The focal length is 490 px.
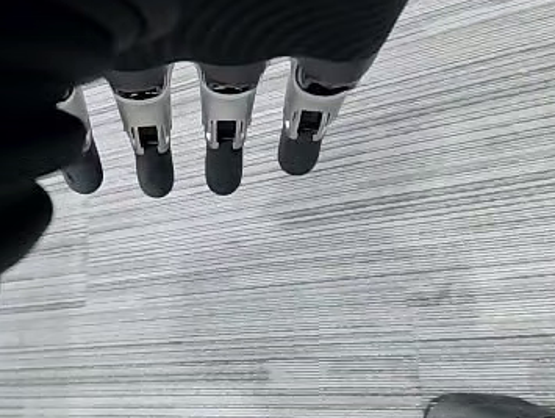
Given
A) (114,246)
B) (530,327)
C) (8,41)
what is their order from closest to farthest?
(8,41) < (530,327) < (114,246)

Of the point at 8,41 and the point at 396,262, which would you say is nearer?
the point at 8,41

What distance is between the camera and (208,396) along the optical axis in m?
0.65

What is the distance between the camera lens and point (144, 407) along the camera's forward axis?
0.67 m

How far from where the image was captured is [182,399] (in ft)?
2.16

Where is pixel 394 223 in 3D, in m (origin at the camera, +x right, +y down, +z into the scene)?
(0.137, 0.017, 0.624)

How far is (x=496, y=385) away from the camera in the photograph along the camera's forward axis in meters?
0.57

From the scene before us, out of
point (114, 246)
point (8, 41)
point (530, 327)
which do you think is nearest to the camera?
point (8, 41)

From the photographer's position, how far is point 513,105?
61.5 centimetres

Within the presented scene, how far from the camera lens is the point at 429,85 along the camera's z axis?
63.8 centimetres

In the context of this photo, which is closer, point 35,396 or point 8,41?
point 8,41

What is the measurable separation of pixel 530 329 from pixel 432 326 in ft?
0.31

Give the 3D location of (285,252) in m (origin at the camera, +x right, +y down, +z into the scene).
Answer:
(0.008, 0.058, 0.653)

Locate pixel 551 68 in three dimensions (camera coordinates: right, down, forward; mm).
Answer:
(301, -158, 613)

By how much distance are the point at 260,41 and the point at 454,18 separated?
2.109 ft

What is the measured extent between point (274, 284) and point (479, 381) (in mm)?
245

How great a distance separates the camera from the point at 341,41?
0.08m

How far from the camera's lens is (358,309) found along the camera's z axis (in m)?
0.62

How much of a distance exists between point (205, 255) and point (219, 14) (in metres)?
0.63

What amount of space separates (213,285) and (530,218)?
0.38 meters

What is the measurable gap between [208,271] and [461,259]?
311 mm

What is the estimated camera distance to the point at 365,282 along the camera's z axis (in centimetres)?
62.2

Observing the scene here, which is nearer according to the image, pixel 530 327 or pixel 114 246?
pixel 530 327
